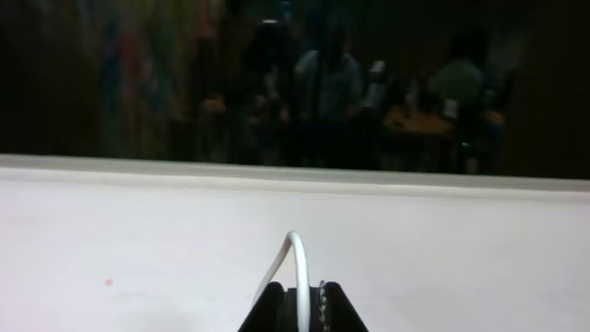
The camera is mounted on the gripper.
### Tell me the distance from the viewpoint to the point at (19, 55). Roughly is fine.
~29 inches.

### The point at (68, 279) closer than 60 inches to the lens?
Yep.

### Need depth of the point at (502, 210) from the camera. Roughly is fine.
~27 inches.

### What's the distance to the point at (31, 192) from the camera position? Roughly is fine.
~24 inches.

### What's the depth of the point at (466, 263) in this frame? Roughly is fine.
~28 inches.

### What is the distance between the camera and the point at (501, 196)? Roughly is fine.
~27 inches.

